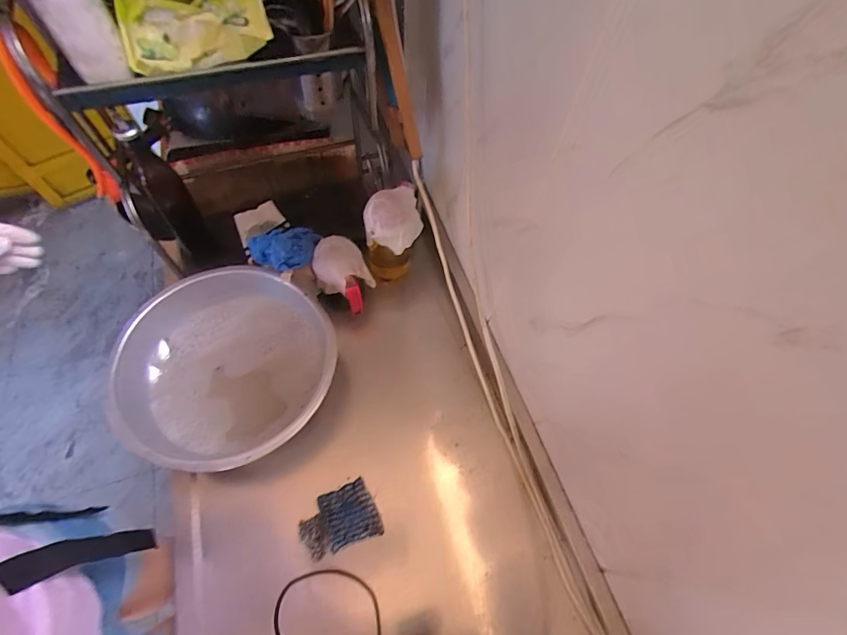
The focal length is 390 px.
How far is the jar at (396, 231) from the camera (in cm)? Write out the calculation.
Opposite edges: (390, 188), (398, 278)
Physical size ≈ 17.2 cm
Size in the image = √((398 - 390)² + (278 - 188)²) = 90 px
Distance = focal length · physical size / size in the image = 390 · 17.2 / 90 = 74.5 cm
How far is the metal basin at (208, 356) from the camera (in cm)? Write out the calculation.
Opposite edges: (110, 366), (336, 366)
Physical size ≈ 35.7 cm
Size in the image = 336 - 110 = 226 px
Distance = focal length · physical size / size in the image = 390 · 35.7 / 226 = 61.6 cm
